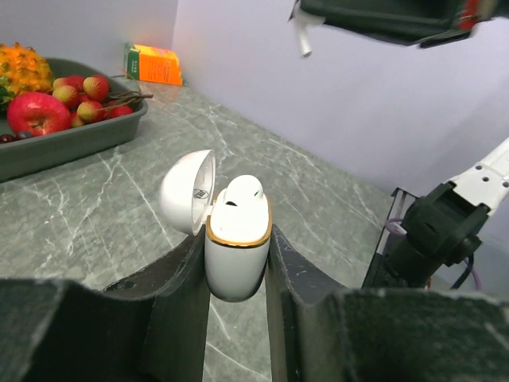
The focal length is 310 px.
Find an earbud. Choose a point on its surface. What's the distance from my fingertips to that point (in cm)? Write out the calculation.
Where the fingertips would meet: at (241, 230), depth ≈ 14.9 cm
Earbud: at (244, 190), depth ≈ 12.3 cm
Forward = object depth - fingertip depth = 12.3 - 14.9 = -2.6 cm
Right of the fingertips ≈ 0.2 cm
Down from the fingertips ≈ -1.9 cm
Distance = √(forward² + right² + down²) = √((-2.6)² + 0.2² + (-1.9)²) = 3.2 cm
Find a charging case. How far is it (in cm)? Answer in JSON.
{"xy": [237, 223], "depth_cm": 10.8}
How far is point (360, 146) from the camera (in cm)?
71.7
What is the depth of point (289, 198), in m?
0.560
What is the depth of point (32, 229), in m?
0.357
